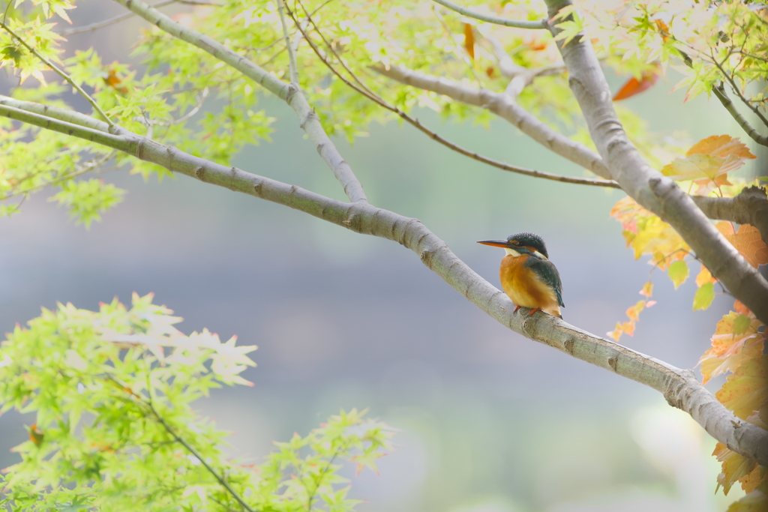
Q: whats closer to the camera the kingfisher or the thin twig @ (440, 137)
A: the kingfisher
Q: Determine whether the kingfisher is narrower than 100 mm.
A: yes
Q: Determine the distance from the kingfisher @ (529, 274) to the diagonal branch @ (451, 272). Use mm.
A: approx. 81 mm
